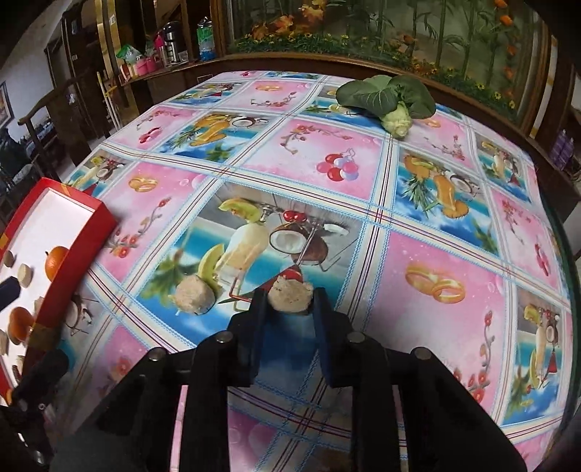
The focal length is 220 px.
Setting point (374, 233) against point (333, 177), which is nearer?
point (374, 233)

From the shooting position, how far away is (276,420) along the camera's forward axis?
0.288ft

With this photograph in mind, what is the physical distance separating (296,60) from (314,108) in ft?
2.954

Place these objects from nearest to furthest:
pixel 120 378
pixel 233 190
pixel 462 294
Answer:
pixel 120 378 < pixel 462 294 < pixel 233 190

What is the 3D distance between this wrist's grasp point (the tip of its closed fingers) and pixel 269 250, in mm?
38

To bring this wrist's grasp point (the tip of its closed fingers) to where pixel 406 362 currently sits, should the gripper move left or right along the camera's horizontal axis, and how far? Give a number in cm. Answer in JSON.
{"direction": "right", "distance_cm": 4.3}

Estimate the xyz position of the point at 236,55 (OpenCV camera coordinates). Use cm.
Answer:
(-29.7, -106.4, 94.0)

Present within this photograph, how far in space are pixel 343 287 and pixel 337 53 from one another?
1204mm

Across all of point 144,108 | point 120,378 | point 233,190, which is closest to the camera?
point 120,378

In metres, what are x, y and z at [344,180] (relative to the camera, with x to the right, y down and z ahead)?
(0.051, -0.052, 0.191)

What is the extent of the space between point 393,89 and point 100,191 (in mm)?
403

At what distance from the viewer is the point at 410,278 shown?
0.134 meters

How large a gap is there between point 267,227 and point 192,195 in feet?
0.262

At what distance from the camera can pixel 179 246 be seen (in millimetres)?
153

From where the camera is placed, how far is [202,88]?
390 millimetres

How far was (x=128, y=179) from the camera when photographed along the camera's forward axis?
0.211 meters

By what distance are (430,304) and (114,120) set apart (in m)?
2.282

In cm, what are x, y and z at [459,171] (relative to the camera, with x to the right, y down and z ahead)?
(21.9, -8.7, 21.3)

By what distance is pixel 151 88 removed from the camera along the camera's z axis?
43.04 inches

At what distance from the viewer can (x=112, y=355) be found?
10.1 centimetres

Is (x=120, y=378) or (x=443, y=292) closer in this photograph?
(x=120, y=378)

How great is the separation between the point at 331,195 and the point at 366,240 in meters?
0.050

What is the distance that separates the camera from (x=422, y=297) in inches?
4.92

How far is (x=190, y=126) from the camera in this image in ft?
0.908

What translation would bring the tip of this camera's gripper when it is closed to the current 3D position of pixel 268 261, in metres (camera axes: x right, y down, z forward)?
(-0.014, -0.022, 0.015)

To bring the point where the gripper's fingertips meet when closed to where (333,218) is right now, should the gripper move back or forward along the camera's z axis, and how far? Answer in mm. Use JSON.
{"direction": "forward", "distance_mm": 35}

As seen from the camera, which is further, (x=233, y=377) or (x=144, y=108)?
(x=144, y=108)
